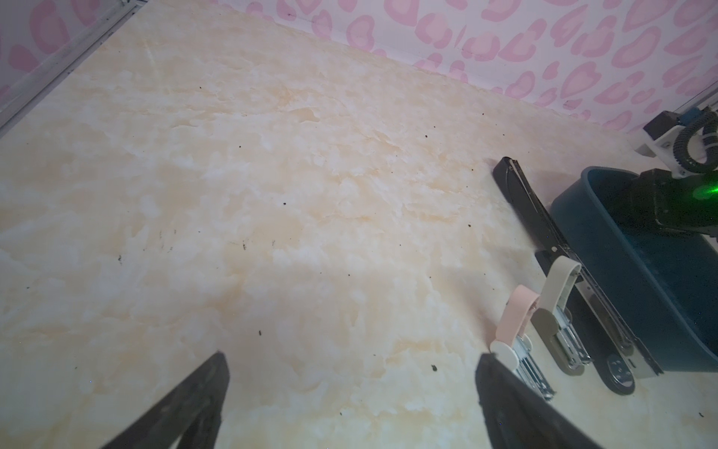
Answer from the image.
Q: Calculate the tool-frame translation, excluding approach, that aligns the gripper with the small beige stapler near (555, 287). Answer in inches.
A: 8.3 in to the right, then 3.1 in down
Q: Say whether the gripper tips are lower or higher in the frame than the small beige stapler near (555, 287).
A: lower
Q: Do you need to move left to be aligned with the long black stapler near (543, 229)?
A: no
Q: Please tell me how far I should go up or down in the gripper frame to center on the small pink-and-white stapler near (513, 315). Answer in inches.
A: 3.1 in down
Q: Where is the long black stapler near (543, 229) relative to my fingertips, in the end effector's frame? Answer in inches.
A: 10.0 in to the right, then 2.5 in down, then 8.8 in forward
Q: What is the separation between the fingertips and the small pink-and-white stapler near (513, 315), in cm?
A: about 19.3 cm
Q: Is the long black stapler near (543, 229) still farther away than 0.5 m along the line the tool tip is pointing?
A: no
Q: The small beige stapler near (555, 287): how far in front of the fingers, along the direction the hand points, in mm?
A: about 135 mm
